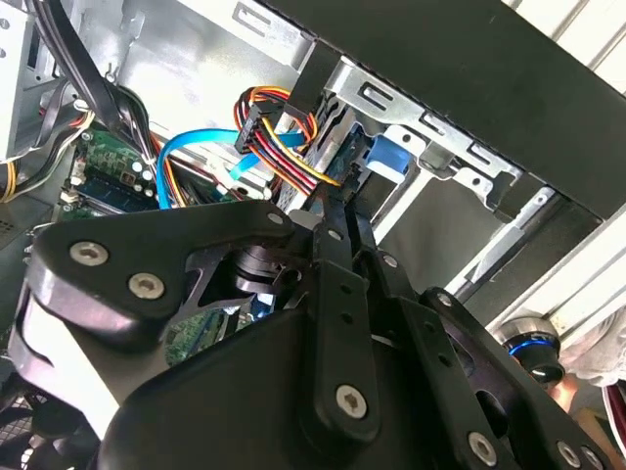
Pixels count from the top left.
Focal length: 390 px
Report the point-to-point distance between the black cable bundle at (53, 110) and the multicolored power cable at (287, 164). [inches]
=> The estimated distance from the multicolored power cable at (287, 164) to the black cable bundle at (53, 110) is 6.0 inches.
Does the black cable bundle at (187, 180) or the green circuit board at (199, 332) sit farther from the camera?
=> Between the black cable bundle at (187, 180) and the green circuit board at (199, 332), the more distant from the lens is the green circuit board.
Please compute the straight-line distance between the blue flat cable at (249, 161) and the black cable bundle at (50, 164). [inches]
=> The blue flat cable at (249, 161) and the black cable bundle at (50, 164) sit about 7.0 inches from each other.
